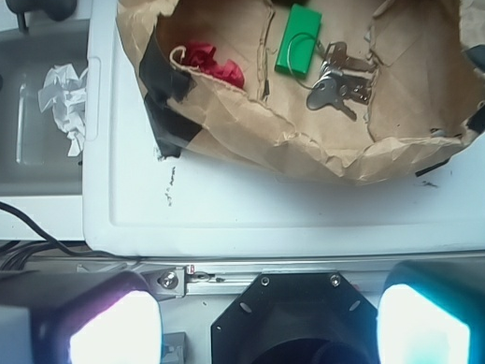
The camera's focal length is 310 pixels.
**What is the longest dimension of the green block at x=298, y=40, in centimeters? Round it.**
6 cm

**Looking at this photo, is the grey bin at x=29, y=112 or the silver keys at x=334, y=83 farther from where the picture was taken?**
the grey bin

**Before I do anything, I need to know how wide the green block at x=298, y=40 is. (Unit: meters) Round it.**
0.03 m

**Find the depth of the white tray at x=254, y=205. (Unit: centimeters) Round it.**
28 cm

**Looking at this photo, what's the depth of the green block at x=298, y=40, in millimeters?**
276 mm

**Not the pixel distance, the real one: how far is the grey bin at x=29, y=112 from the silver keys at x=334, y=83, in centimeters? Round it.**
34 cm

